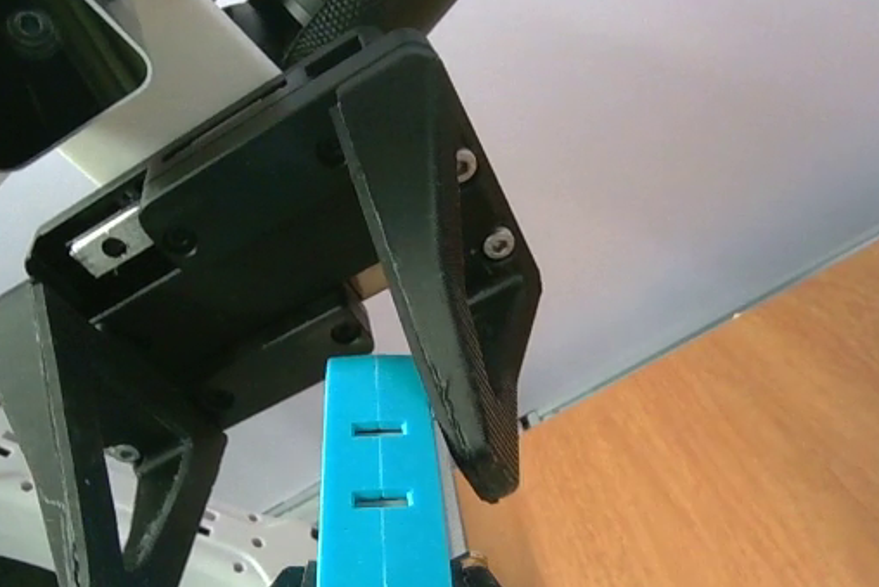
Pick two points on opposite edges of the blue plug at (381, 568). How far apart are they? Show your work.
Physical span ~ 1.6 cm
Opposite edges: (315, 569), (450, 567)
Span in the image = sqrt((450 - 315)**2 + (569 - 567)**2) = 135 px
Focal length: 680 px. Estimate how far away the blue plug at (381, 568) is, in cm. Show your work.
Depth = focal length * physical span / span in the image = 680 * 1.6 / 135 = 8.1 cm
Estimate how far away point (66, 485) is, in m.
0.122
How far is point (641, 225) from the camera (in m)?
0.598
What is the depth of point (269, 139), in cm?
13.8
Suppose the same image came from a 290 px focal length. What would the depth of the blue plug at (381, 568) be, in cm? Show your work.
Depth = focal length * physical span / span in the image = 290 * 1.6 / 135 = 3.4 cm
